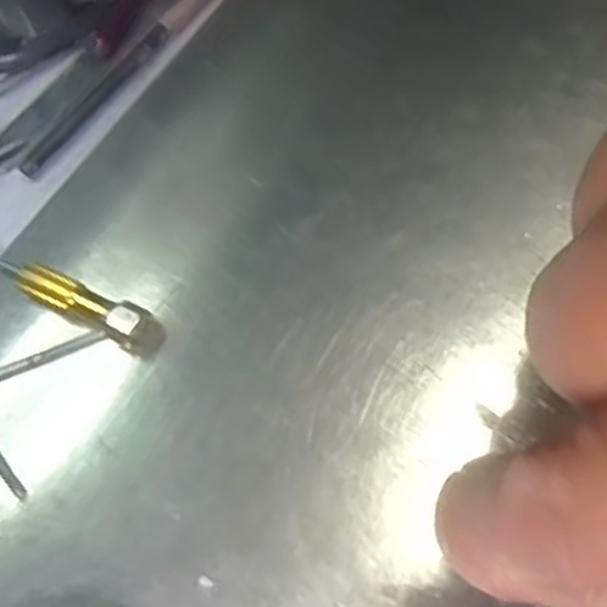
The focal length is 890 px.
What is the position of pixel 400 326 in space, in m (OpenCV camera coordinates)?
(0.032, 0.007, 0.293)

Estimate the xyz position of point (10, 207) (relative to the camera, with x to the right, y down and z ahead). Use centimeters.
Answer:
(-7.5, -2.5, 22.9)

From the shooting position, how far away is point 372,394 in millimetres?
287

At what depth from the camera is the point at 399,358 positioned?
290 millimetres

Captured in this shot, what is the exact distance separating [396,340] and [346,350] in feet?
0.055

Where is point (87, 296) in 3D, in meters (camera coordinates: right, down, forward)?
(-0.050, -0.002, 0.209)

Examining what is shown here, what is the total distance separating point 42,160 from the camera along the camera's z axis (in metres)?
0.229

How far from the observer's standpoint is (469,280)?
0.969ft

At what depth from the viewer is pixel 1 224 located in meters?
0.227

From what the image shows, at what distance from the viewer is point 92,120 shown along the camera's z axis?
23.4cm

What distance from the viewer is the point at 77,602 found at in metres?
0.182

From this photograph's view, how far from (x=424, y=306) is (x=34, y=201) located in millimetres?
131

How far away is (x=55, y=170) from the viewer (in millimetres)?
231

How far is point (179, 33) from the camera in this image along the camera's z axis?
243 millimetres
